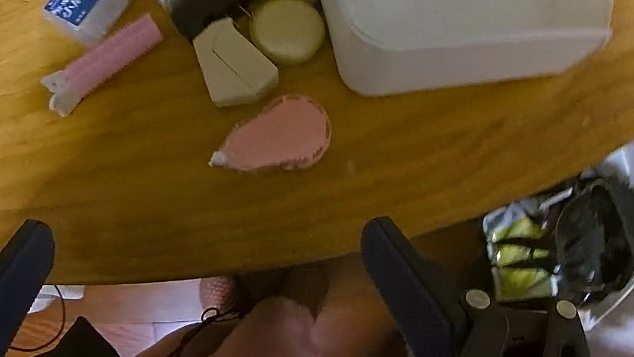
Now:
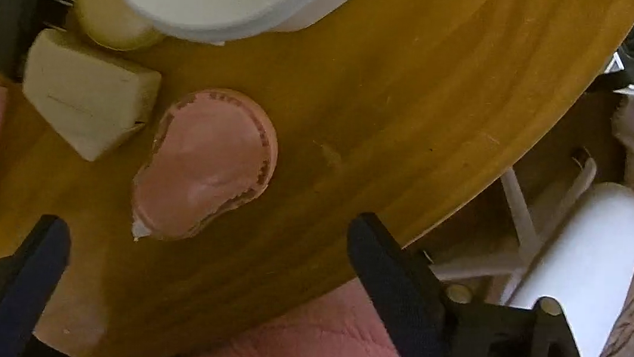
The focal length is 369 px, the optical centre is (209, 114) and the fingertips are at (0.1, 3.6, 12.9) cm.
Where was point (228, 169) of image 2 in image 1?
[299, 142]
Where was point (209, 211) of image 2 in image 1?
[274, 162]
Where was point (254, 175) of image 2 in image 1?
[312, 153]
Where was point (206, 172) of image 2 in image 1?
[285, 138]
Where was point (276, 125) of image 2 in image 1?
[329, 139]
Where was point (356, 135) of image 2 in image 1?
[370, 162]
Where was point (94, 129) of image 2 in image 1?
[231, 84]
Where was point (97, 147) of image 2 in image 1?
[226, 96]
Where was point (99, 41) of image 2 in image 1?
[257, 42]
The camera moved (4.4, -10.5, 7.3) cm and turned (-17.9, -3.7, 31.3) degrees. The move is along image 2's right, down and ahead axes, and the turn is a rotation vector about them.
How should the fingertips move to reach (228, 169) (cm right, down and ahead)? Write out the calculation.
Match in image 1: (299, 142)
Lens distortion: small
Without the rotation = (299, 142) rotated by (17.9, 3.7, -31.3) degrees = (298, -32)
Shift in y = -32 - 169 = -201 px
Pixels from centre = -32 - 114 = -146 px
Depth = (focal length * move down - pixels from centre * move ahead) / shift = (369 * (-10.5) - (-146) * 7.3) / (-201) = (-3874.5 - (-1065.8)) / (-201) = -2808.7 / (-201) = 14.0 cm
Right of the camera = (x - centre x) * depth / focal length = (228 - 209) * 14.0 / 369 = 0.7 cm
Down from the camera = (y - centre y) * depth / focal length = (169 - 114) * 14.0 / 369 = 2.1 cm
Offset = (right, down, depth) - fingertips = (0.7, 2.1, 14.0) - (0.1, 3.6, 12.9) = (0.6, -1.5, 1.1) cm
Between the fingers? maybe
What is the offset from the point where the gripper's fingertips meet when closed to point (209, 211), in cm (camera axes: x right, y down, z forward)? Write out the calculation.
Match in image 1: (274, 162)
Lens distortion: small
Without the rotation = (274, 162) rotated by (17.9, 3.7, -31.3) degrees = (284, 2)
Shift in y = 2 - 211 = -209 px
Pixels from centre = 2 - 114 = -112 px
Depth = (focal length * move down - pixels from centre * move ahead) / shift = (369 * (-10.5) - (-112) * 7.3) / (-209) = (-3874.5 - (-817.6)) / (-209) = -3056.9 / (-209) = 14.6 cm
Right of the camera = (x - centre x) * depth / focal length = (209 - 209) * 14.6 / 369 = 0.0 cm
Down from the camera = (y - centre y) * depth / focal length = (211 - 114) * 14.6 / 369 = 3.8 cm
Offset = (right, down, depth) - fingertips = (0.0, 3.8, 14.6) - (0.1, 3.6, 12.9) = (-0.1, 0.2, 1.7) cm
Between the fingers? no
